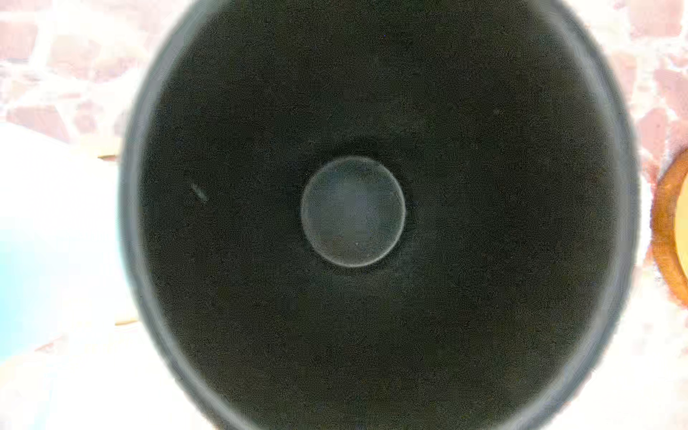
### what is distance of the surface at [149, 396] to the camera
about 0.145 metres

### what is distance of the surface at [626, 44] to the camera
about 0.153 metres

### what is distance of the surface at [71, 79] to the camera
about 0.150 metres

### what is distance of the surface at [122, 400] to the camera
about 0.145 metres

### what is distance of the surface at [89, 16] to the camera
about 0.152 metres

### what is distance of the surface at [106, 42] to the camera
about 0.151 metres

